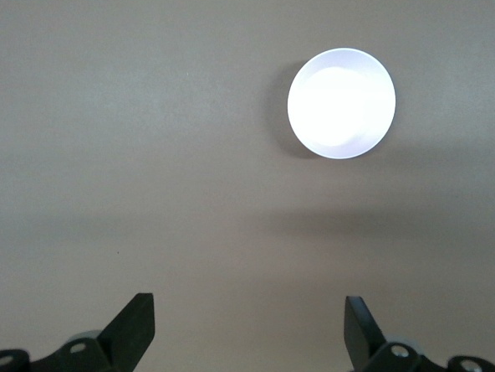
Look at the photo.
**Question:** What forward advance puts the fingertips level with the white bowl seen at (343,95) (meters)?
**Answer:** 0.247 meters

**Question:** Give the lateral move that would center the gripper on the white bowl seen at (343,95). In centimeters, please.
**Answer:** right: 9.9 centimeters

